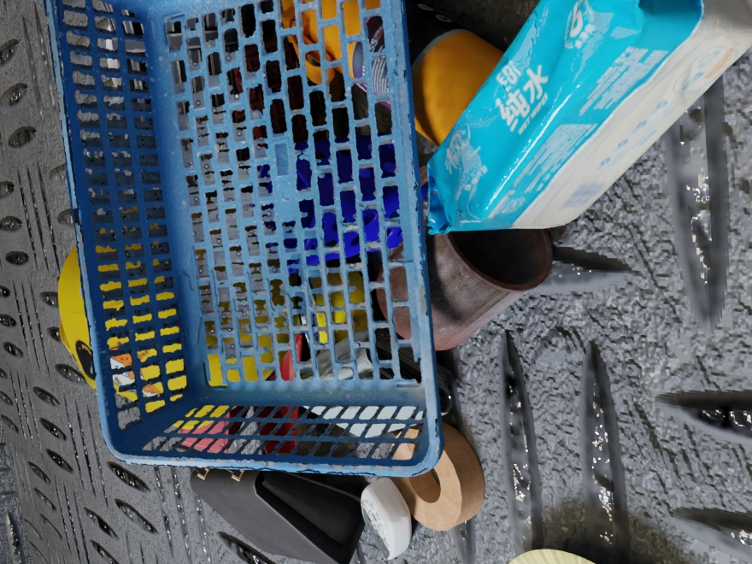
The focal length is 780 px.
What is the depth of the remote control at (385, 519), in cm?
74.7
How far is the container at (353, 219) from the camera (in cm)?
65.8
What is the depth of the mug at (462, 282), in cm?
58.0
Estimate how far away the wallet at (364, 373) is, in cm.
69.4
